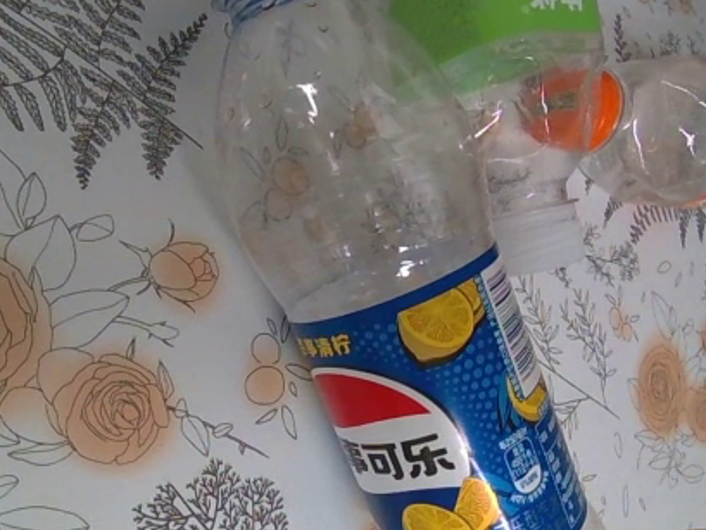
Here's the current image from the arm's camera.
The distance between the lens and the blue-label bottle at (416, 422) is 6.1 inches.
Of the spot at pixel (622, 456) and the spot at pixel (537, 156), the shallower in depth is the spot at pixel (537, 156).
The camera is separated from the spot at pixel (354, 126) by 6.1 inches.
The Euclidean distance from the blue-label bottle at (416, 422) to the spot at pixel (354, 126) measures 2.7 inches.
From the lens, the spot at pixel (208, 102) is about 7.3 inches away.
